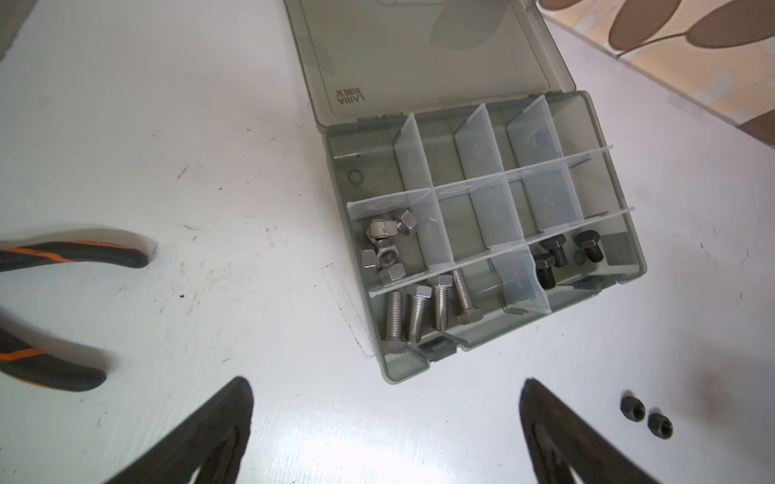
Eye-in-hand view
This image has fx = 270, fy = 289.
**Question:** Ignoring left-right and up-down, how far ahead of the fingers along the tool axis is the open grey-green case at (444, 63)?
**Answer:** 297 mm

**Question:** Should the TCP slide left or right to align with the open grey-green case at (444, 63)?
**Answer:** Right

